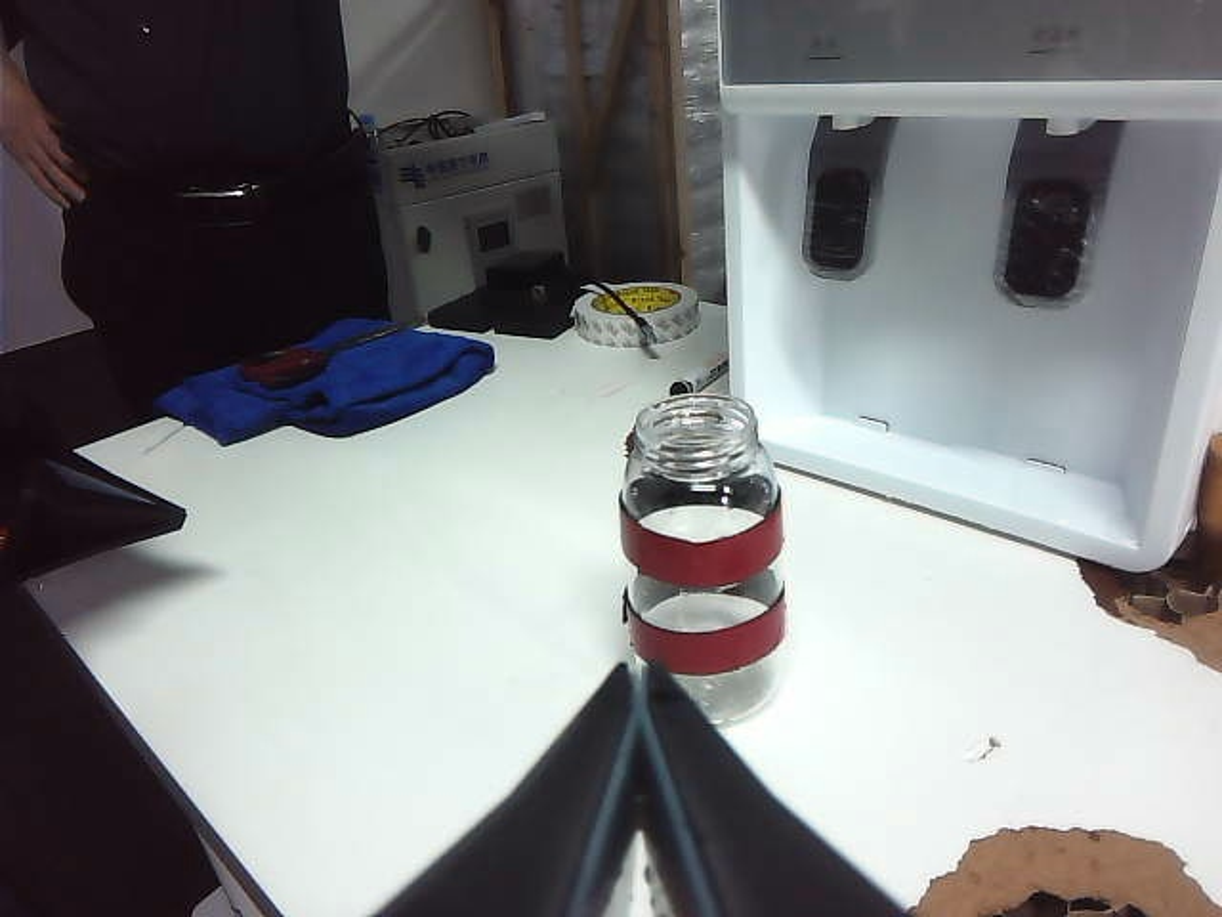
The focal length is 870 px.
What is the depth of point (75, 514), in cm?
39.6
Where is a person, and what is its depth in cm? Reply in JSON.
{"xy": [193, 155], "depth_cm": 84.3}
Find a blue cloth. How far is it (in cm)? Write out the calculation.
Location: (327, 375)
Edges: (197, 428), (467, 338)
Span in pixels = sqrt((467 - 197)^2 + (428 - 338)^2) = 285 px
Real span ≈ 22.0 cm
Distance = focal length * real span / span in pixels = 870 * 22.0 / 285 = 67.2 cm
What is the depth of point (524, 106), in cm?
250.4
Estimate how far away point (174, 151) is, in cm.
83.4
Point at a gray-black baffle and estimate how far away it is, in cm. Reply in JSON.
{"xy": [841, 191], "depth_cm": 44.2}
